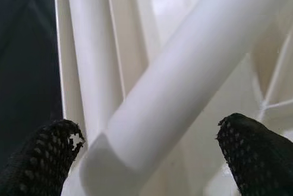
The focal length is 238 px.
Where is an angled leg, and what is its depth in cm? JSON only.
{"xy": [186, 73], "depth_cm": 9.8}
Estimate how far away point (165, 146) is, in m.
0.101
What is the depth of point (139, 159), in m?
0.098
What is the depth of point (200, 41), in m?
0.098
